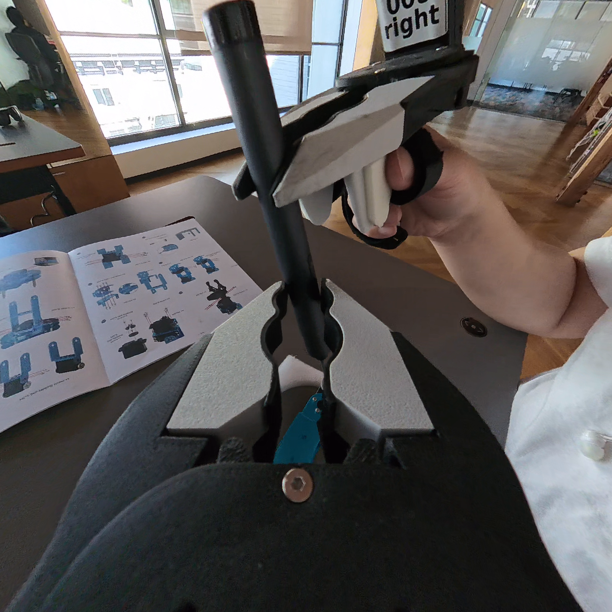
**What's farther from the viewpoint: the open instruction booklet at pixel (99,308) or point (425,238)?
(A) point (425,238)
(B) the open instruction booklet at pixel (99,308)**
(A)

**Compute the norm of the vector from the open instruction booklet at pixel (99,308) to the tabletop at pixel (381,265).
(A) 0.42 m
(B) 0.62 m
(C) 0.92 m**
(A)

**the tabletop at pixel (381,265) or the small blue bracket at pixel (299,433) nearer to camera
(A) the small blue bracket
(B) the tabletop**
(A)

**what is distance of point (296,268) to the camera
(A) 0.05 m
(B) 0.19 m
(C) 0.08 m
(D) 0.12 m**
(D)

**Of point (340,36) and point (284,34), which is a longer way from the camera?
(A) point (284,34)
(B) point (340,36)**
(B)

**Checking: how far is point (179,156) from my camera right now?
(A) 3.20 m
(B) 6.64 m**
(A)

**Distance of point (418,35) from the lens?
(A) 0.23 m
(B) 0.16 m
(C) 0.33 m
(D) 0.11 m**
(B)

